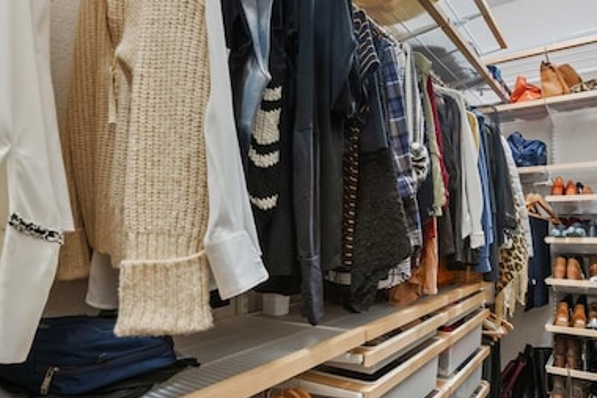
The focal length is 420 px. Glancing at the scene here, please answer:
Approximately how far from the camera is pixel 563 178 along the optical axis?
8.56 feet

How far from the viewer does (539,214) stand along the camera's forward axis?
2.44 meters

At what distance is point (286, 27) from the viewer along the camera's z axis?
842 millimetres

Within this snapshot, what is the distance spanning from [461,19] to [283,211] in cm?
194

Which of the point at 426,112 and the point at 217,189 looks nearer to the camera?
the point at 217,189

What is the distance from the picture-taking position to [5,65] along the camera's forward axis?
0.47 m

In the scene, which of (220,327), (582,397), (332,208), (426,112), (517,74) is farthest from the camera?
(517,74)

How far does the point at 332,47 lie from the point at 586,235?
2.28 meters

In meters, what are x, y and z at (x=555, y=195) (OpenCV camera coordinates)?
(1.56, -0.02, 2.34)

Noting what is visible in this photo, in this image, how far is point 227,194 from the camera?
55 cm

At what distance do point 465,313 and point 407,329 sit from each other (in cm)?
56

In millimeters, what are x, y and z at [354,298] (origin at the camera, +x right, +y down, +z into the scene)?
(140, 244, 989)

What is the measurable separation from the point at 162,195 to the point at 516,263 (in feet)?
6.09

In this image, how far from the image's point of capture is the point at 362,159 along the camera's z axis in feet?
3.16

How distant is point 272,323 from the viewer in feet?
3.55

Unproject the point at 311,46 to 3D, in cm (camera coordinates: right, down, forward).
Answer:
(3, -28, 82)

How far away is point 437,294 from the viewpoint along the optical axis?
138 cm

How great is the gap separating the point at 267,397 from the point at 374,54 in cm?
88

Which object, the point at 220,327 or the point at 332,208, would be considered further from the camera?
the point at 220,327

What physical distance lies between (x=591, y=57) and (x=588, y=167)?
879 mm

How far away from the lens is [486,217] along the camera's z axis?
1.52 metres

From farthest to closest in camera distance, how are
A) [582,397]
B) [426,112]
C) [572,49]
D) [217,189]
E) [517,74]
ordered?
1. [517,74]
2. [572,49]
3. [582,397]
4. [426,112]
5. [217,189]
